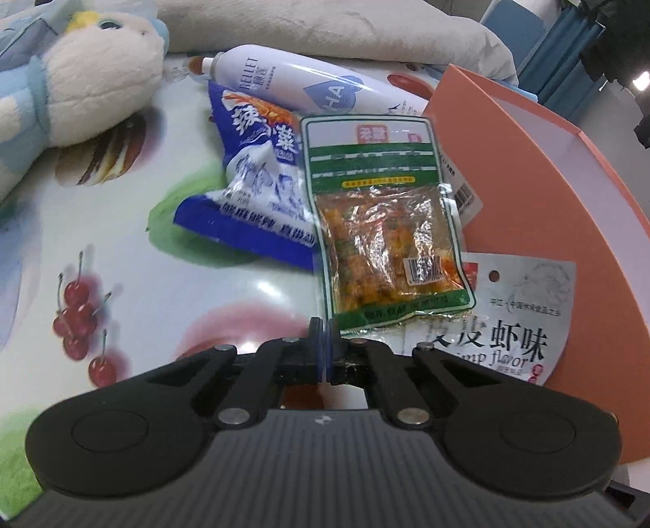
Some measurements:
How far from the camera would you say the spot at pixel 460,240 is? 0.186 metres
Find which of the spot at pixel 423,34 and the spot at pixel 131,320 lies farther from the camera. The spot at pixel 423,34
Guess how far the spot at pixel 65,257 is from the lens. 0.139 metres
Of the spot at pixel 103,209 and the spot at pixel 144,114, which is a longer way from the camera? The spot at pixel 144,114
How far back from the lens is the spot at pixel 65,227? 0.148 metres
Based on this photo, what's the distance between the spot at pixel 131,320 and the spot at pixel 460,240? 0.205 metres
